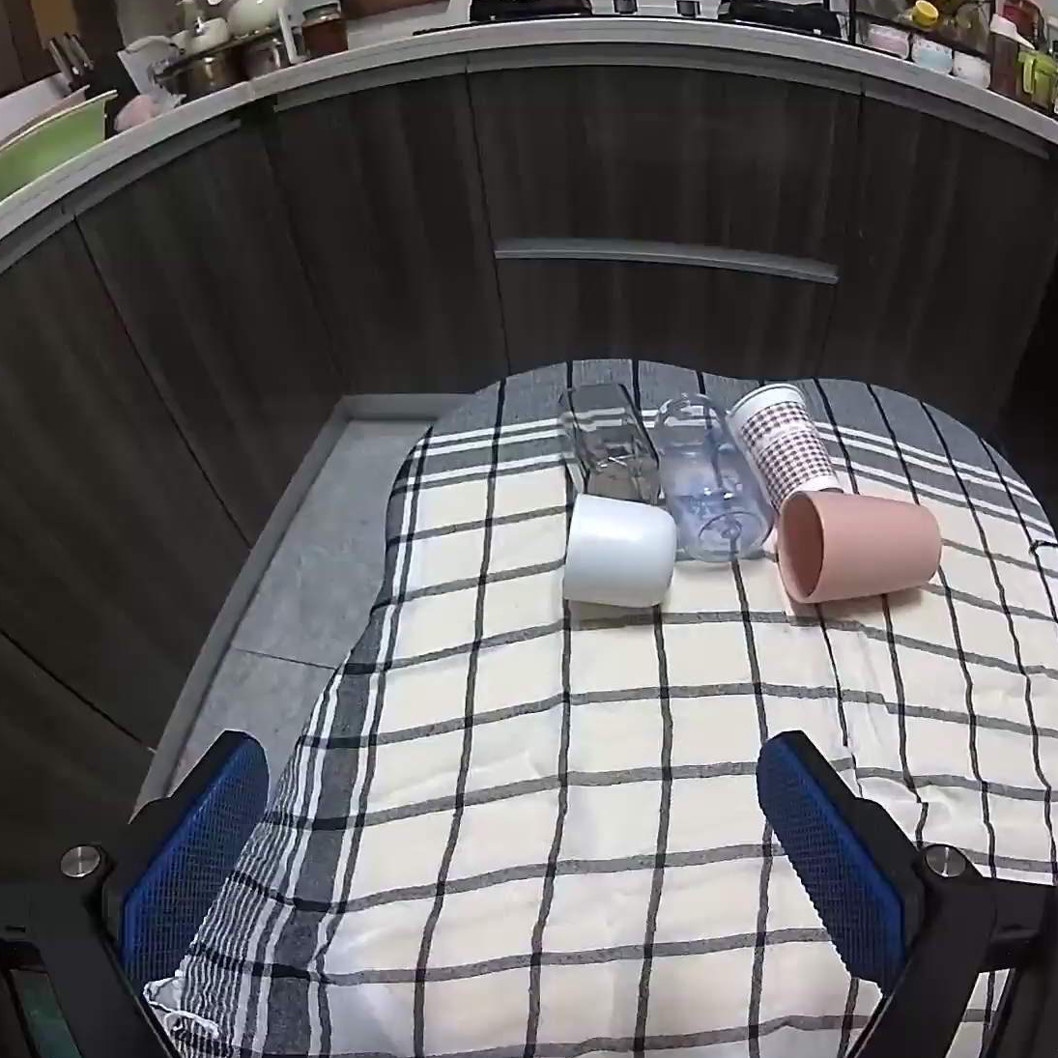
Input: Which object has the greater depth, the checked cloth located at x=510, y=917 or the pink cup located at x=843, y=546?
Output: the pink cup
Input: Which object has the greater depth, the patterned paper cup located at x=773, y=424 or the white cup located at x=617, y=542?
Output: the patterned paper cup
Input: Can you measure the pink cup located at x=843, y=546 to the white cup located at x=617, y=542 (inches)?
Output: 5.6in
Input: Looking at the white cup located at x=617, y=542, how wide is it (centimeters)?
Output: 6.4cm
